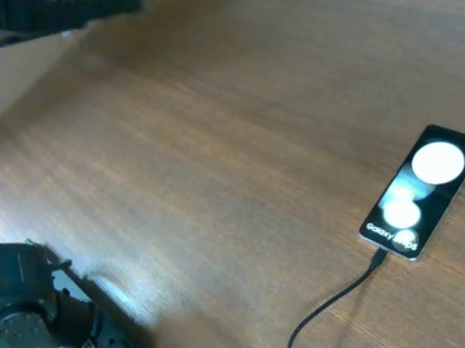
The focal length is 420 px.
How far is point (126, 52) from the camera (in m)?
0.801
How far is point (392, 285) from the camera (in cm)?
42.7
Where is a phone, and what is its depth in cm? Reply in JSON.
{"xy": [404, 217], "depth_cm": 45.5}
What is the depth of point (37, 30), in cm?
21.3
